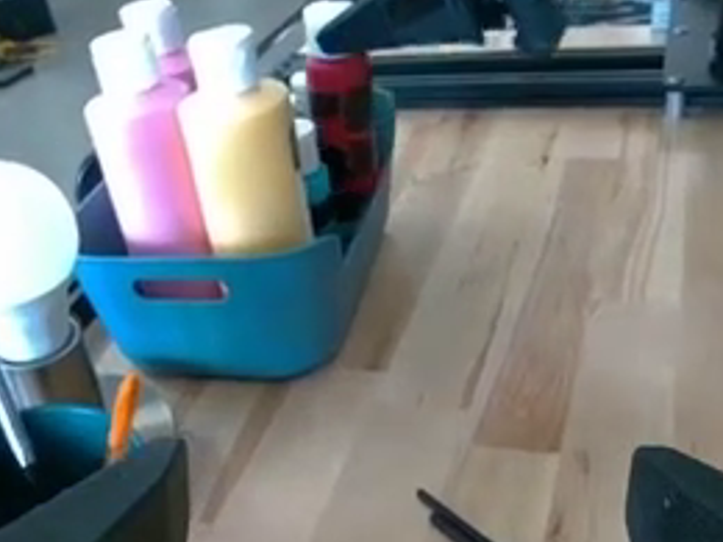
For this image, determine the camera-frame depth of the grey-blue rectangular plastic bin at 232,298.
~16 inches
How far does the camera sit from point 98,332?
~20 inches
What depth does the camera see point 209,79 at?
~15 inches
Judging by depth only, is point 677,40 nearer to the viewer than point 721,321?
No
